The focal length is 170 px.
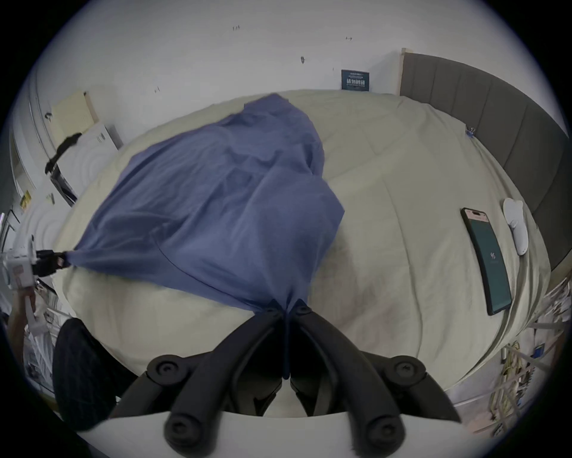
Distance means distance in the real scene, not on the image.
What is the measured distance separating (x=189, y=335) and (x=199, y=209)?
0.496ft

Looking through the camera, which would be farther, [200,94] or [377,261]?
[200,94]

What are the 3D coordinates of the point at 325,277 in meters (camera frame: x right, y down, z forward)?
(0.035, 0.043, 0.145)

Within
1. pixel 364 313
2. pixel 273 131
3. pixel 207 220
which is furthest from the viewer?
pixel 273 131

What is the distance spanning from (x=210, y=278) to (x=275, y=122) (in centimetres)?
32.6

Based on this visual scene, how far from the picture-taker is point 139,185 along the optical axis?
28.6 centimetres

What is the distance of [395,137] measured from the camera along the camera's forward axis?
0.889ft

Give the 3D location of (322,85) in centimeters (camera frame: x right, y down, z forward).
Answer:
(21.5, -85.2, 74.7)

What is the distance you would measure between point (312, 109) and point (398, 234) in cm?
42.5

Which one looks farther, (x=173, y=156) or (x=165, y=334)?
(x=173, y=156)

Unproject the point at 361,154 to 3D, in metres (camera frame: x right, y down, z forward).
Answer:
(0.124, -0.124, 0.243)

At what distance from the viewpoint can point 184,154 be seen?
324 millimetres

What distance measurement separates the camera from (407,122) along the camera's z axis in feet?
1.047

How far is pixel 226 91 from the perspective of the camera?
772 mm

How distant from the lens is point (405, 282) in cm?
12.9

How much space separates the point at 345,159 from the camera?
9.32 inches

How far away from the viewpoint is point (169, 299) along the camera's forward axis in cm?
14.4

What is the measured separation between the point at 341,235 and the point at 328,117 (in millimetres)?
339

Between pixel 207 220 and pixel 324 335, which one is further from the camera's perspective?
pixel 207 220

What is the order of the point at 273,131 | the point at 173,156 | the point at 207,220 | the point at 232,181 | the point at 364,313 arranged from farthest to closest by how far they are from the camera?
the point at 173,156, the point at 273,131, the point at 232,181, the point at 207,220, the point at 364,313

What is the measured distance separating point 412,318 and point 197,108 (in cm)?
133.9

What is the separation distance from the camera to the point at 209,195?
216 mm

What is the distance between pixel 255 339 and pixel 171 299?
0.455 feet
